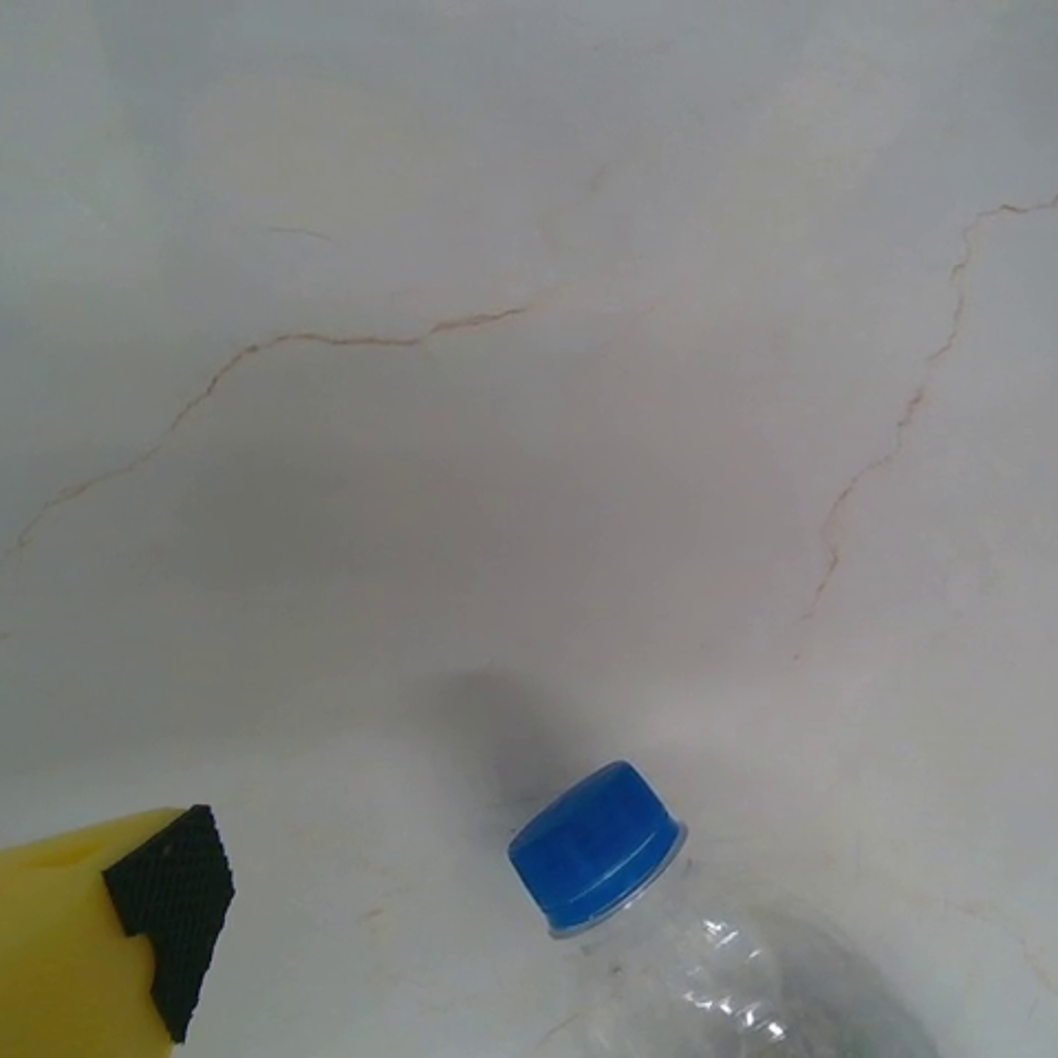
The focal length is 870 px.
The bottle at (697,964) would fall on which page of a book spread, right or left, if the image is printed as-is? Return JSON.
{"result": "right"}
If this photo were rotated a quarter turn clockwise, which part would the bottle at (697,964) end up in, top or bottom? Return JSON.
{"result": "bottom"}
